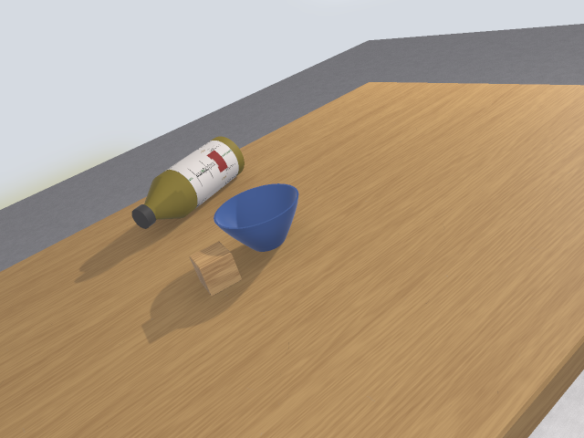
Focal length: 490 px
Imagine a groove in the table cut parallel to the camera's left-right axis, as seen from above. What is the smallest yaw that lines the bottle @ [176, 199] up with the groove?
58 deg.
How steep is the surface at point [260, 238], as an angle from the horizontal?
59 deg.
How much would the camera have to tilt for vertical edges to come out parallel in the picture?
27 deg.
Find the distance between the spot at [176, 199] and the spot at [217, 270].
19.7cm.
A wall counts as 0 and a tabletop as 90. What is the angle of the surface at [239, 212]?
30 deg.
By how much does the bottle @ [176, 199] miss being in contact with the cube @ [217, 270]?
14.9cm.
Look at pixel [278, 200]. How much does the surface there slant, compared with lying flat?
60 deg.
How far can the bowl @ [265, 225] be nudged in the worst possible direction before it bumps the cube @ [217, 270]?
1.2cm.
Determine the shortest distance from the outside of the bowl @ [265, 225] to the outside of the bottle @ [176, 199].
10.8cm.
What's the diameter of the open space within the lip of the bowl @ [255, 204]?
9.3cm.
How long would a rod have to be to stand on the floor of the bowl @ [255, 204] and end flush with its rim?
4.5cm.
